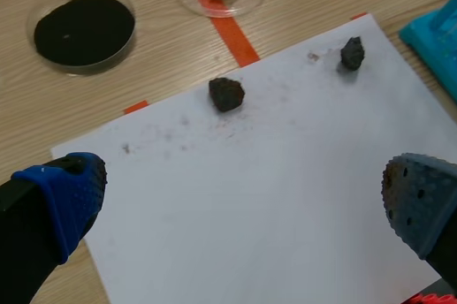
In the real scene, the white paper near x=247, y=250 and the smaller dark mineral near x=226, y=93 are separated by 12 cm, point to point.
The distance from the camera to the smaller dark mineral near x=226, y=93 is 26 cm.
The white paper near x=247, y=250 appears at a camera distance of 24 cm.
